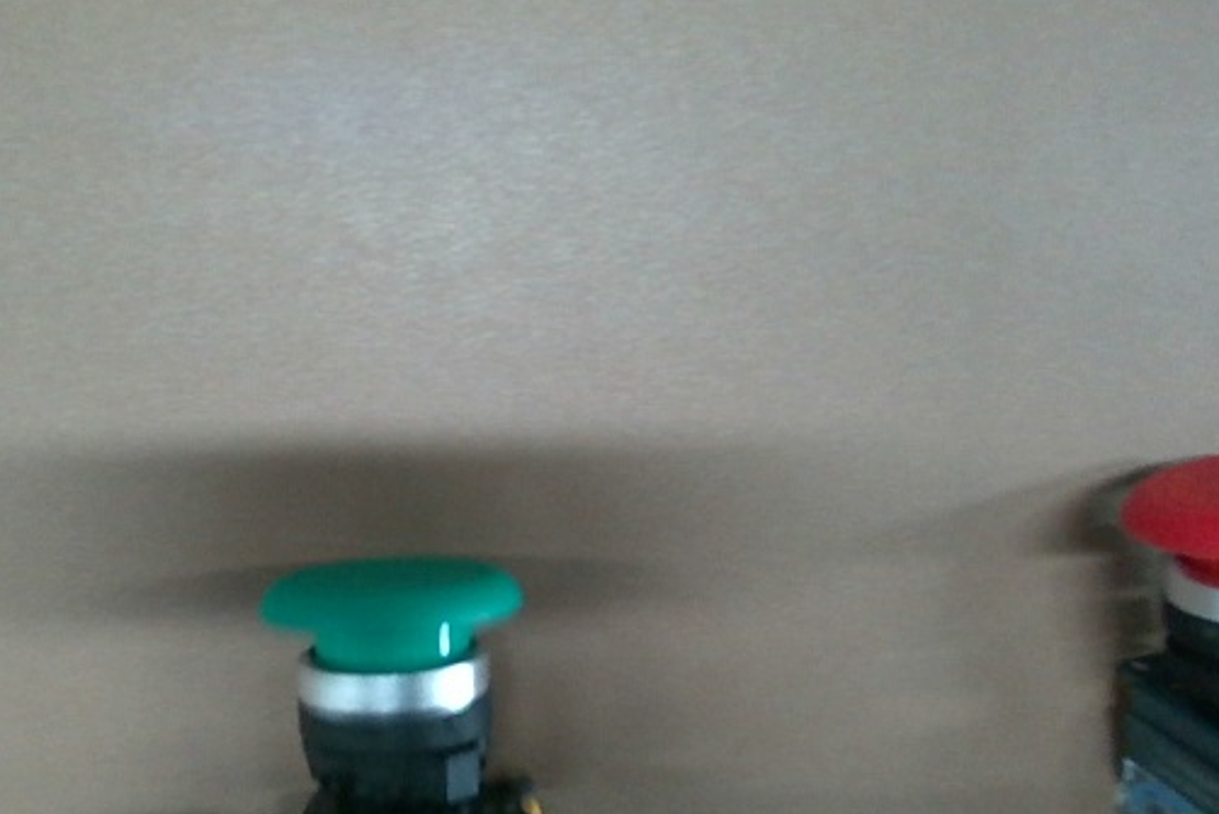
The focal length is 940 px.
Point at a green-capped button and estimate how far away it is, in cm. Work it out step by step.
Pixel: (392, 611)
Edges: (261, 614), (511, 614)
Size in pixels = 511 - 261 = 250 px
True size: about 3.9 cm
Depth = focal length * true size / size in pixels = 940 * 3.9 / 250 = 14.7 cm
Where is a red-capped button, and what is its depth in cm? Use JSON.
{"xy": [1191, 679], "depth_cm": 14.5}
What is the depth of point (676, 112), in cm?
14.8
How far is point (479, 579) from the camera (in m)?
0.147
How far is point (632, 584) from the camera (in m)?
0.162
